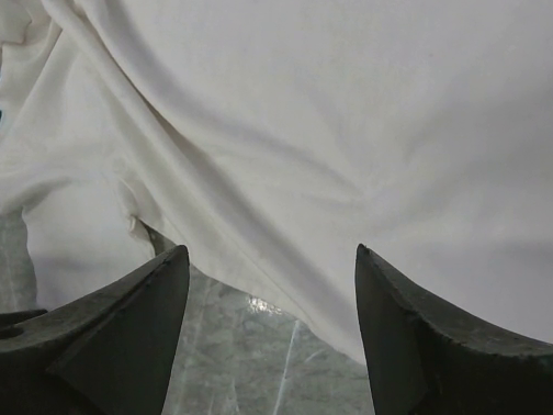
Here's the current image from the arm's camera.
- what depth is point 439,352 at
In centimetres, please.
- ~6.6 centimetres
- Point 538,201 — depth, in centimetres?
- ~20.7 centimetres
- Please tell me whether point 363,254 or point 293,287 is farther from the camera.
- point 293,287
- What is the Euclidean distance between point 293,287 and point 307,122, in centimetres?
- ~10.6 centimetres
